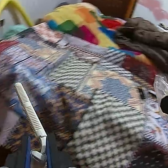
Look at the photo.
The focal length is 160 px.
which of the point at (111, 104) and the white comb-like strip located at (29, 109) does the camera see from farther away the point at (111, 104)
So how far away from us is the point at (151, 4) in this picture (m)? 2.017 metres
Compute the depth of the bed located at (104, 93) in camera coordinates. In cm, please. 53.1 centimetres
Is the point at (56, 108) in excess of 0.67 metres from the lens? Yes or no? no
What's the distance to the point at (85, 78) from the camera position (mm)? 563 millimetres
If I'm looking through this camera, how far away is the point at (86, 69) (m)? 0.618 metres
